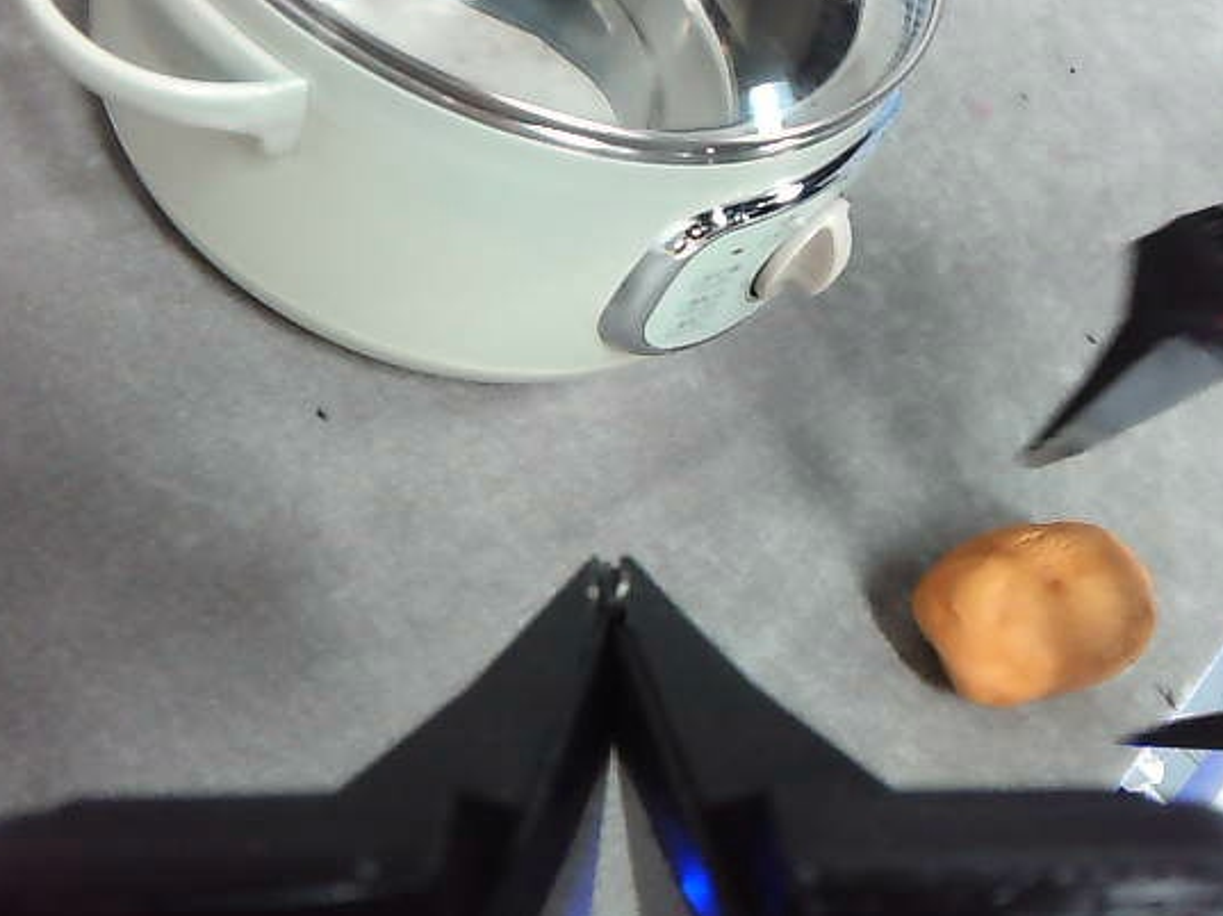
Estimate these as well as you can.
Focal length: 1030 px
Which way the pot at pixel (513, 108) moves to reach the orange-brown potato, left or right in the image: right.
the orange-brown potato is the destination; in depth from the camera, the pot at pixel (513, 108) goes farther
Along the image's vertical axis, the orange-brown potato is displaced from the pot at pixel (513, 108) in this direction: down.
